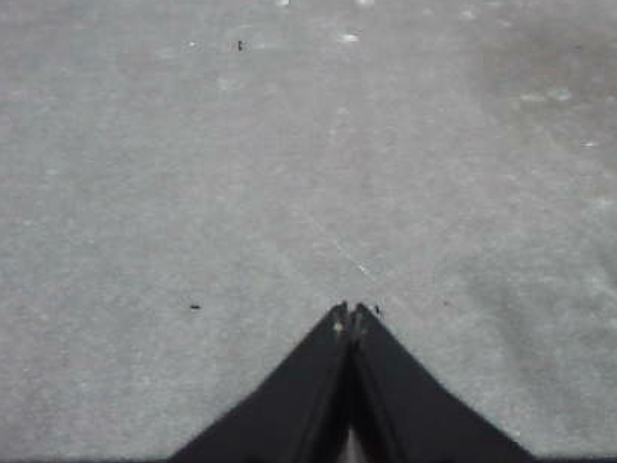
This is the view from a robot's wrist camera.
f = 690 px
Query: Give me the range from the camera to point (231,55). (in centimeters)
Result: 45.3cm.
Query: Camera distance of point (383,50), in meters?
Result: 0.459m.
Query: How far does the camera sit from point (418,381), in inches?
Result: 3.9in.
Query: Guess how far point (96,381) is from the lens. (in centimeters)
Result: 25.3cm.
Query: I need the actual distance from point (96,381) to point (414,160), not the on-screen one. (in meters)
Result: 0.189m.
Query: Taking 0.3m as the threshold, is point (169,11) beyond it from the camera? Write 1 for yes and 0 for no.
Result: 1
